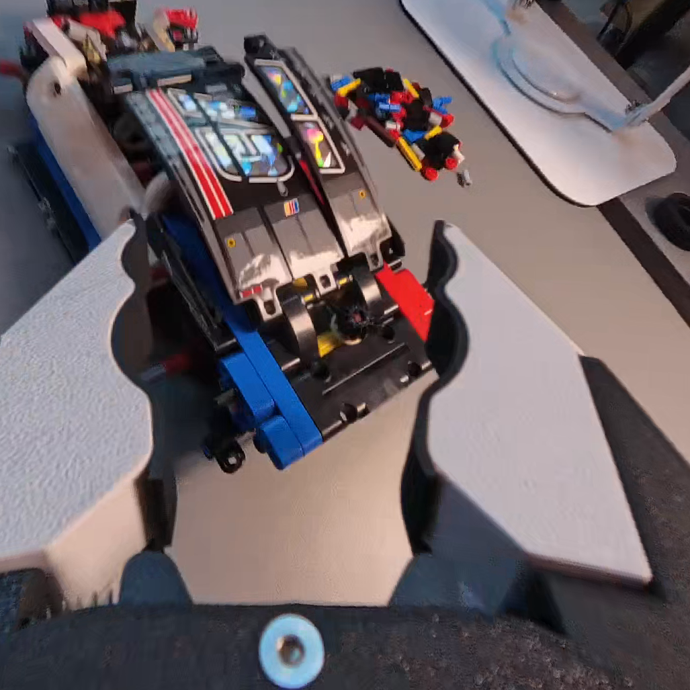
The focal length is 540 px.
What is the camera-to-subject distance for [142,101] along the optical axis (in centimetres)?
16.7

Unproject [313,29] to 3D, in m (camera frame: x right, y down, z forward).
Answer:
(-0.022, -0.211, 0.336)

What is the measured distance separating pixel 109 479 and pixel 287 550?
146 mm

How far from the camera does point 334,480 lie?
222 millimetres

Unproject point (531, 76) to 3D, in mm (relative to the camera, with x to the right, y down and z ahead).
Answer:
(138, -203, 398)

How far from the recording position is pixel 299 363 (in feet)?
0.589

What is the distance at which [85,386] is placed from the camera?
8.1 cm

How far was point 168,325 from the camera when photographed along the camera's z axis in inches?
7.41

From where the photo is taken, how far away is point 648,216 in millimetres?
399

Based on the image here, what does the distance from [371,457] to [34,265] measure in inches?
6.15

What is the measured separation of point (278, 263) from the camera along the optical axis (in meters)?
0.173

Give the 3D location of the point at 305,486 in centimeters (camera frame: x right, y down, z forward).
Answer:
(-1.7, 5.3, 21.6)

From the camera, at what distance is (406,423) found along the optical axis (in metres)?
0.246

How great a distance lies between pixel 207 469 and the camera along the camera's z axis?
0.202 metres
